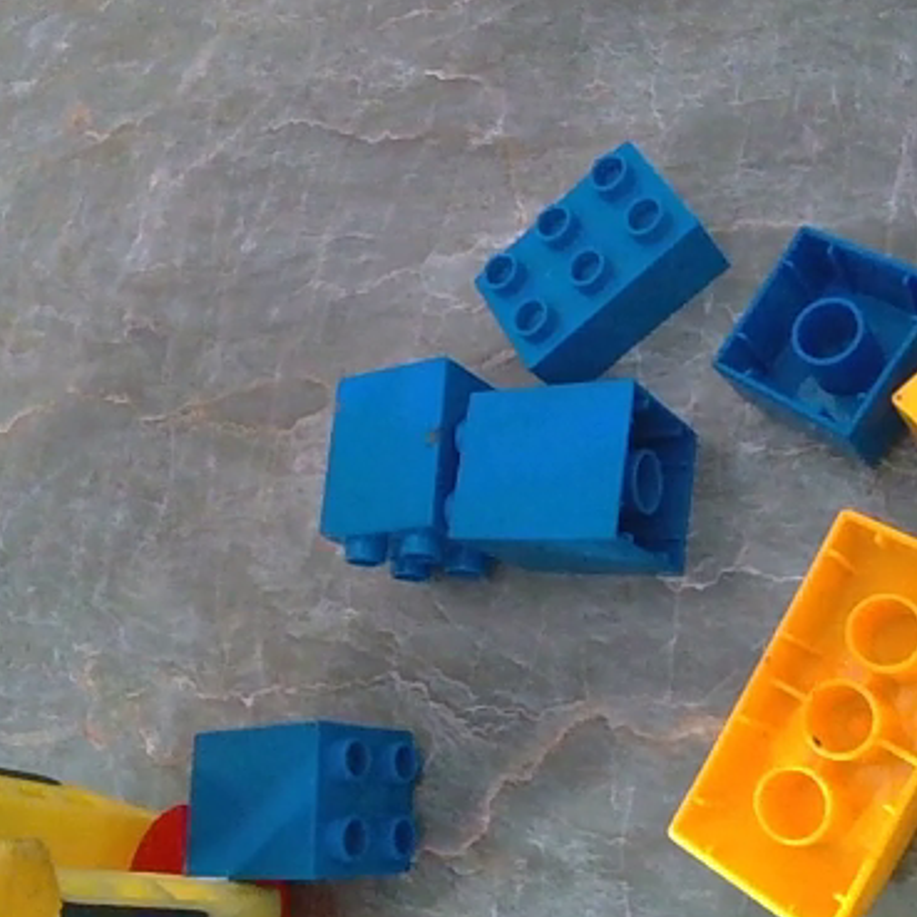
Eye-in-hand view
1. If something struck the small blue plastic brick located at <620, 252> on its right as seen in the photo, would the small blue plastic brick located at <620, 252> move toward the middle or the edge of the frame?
the middle
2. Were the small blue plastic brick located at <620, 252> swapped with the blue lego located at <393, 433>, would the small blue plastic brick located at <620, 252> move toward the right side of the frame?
no
